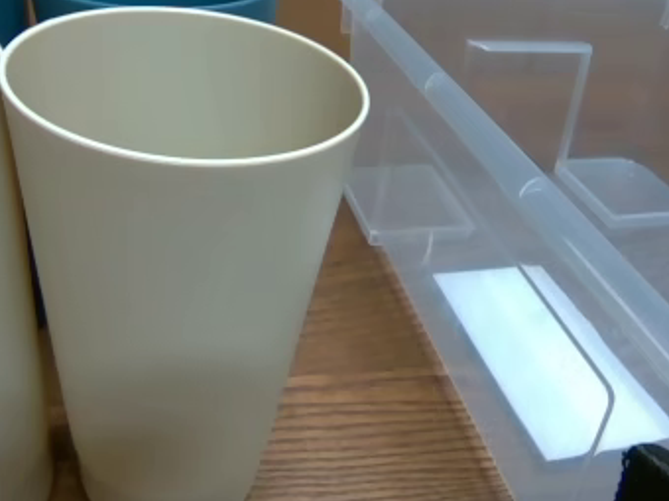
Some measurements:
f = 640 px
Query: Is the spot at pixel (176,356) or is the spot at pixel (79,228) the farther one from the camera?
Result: The spot at pixel (176,356).
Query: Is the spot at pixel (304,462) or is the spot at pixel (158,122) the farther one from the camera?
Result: The spot at pixel (304,462).
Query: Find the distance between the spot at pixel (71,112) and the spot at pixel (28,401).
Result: 3.5 inches.
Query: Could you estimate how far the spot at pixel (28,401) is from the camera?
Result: 7.6 inches.
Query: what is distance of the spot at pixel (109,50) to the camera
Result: 7.2 inches.
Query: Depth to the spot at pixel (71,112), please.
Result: 7.2 inches.
